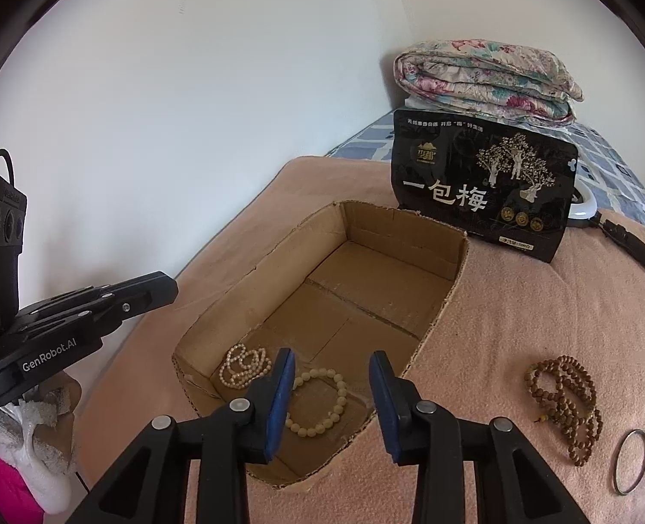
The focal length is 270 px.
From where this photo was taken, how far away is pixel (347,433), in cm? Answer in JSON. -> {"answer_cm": 17.4}
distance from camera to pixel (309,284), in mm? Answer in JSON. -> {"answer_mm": 306}
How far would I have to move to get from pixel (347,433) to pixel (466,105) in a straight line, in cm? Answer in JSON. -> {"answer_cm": 107.1}
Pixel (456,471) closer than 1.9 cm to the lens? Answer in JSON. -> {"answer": false}
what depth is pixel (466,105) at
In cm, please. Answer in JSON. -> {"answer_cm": 76.2}
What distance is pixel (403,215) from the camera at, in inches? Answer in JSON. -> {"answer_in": 10.5}
